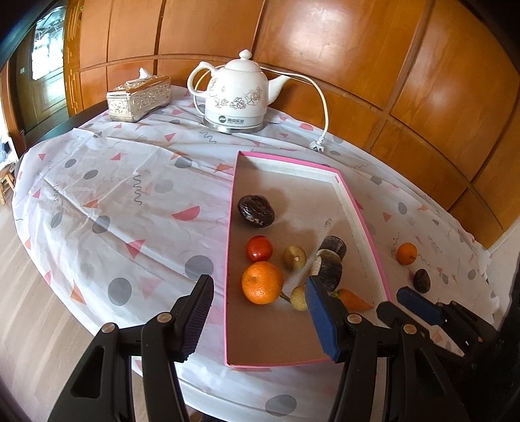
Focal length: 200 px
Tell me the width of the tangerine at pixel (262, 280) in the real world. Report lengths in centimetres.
3.8 cm

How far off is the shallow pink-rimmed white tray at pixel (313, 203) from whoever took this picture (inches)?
12.0 in

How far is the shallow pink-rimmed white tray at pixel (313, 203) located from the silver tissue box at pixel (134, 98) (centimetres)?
48.7 cm

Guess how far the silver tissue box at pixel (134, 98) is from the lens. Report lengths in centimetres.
35.0 cm

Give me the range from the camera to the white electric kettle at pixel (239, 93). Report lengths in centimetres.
34.3 cm

